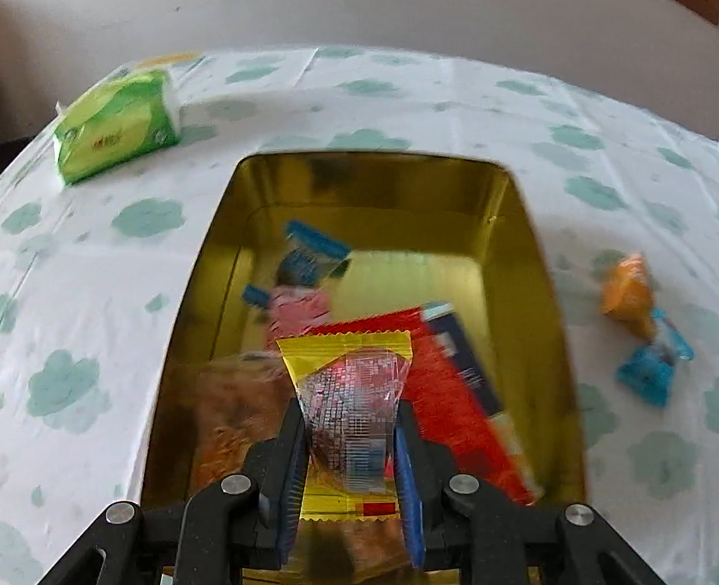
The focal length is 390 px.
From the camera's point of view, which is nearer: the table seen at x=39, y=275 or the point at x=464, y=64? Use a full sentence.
For the table seen at x=39, y=275 versus the point at x=464, y=64, closer to the camera is the table seen at x=39, y=275.
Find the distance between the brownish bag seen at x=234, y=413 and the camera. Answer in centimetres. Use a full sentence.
The brownish bag seen at x=234, y=413 has a depth from the camera of 15.6 cm.
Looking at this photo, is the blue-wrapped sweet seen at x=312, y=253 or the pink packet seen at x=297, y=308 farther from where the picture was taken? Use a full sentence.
For the blue-wrapped sweet seen at x=312, y=253 versus the pink packet seen at x=297, y=308, the deeper object is the blue-wrapped sweet.
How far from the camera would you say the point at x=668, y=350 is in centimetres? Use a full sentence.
The point at x=668, y=350 appears at a camera distance of 18.3 cm.
